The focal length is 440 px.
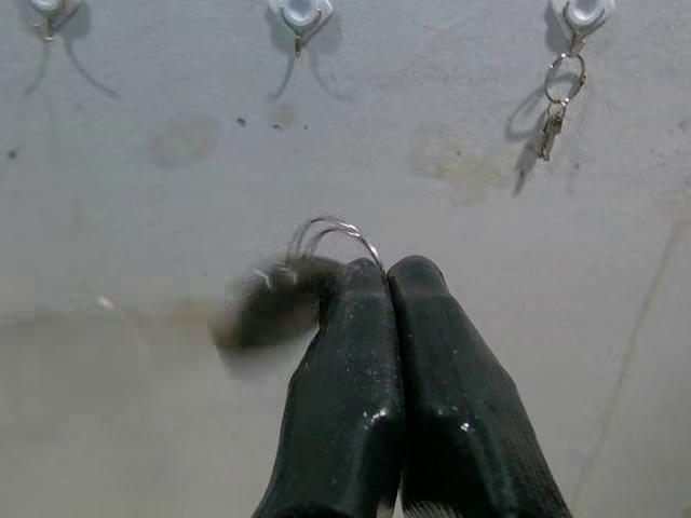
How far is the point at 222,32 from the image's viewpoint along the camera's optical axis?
358 mm

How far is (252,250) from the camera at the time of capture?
44.8cm

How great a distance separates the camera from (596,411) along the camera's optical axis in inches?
21.41

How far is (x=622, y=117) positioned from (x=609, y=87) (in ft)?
0.100

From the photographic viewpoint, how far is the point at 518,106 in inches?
15.08

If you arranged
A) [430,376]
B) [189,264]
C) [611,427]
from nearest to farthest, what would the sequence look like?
[430,376], [189,264], [611,427]

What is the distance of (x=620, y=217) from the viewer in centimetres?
42.8

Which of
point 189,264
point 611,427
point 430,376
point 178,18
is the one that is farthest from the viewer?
point 611,427

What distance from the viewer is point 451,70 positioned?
37.0 centimetres

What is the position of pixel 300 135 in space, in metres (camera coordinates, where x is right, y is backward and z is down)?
(-0.038, -0.396, -0.104)

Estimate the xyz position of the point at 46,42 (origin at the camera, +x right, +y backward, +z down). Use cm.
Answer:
(-24.4, -36.4, -17.1)

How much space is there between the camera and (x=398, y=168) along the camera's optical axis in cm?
40.9

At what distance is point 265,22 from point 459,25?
6.22 inches

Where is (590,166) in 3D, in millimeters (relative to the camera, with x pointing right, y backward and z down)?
(232, -406, -77)

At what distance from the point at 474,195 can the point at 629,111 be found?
149 millimetres

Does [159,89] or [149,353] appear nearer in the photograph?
[159,89]

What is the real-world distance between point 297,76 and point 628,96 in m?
0.288

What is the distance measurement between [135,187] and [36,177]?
9.4cm

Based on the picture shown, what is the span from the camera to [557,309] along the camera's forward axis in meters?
0.477

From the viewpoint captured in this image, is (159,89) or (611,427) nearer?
(159,89)

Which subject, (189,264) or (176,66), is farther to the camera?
(189,264)

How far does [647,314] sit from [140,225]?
551 millimetres

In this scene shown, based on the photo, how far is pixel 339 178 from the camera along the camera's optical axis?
414mm
